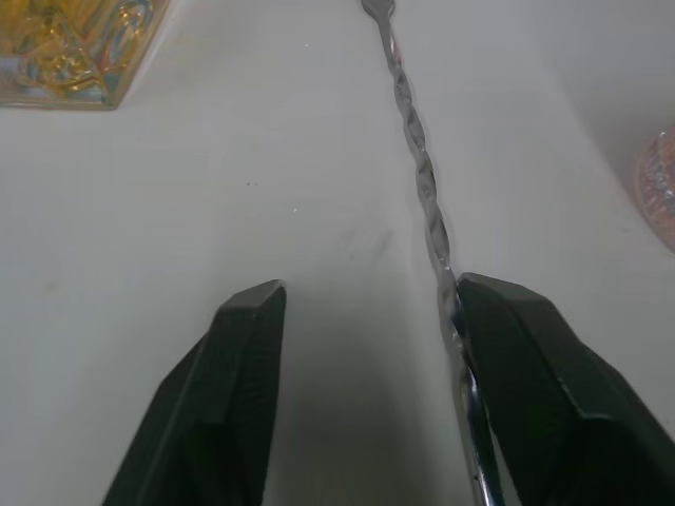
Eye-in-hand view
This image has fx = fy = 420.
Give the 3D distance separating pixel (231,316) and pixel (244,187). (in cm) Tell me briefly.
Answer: Somewhere around 6.2 cm.
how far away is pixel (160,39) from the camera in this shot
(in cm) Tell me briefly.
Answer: Depth: 17.6 cm.
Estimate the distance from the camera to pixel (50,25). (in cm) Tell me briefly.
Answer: Estimated at 13.1 cm.
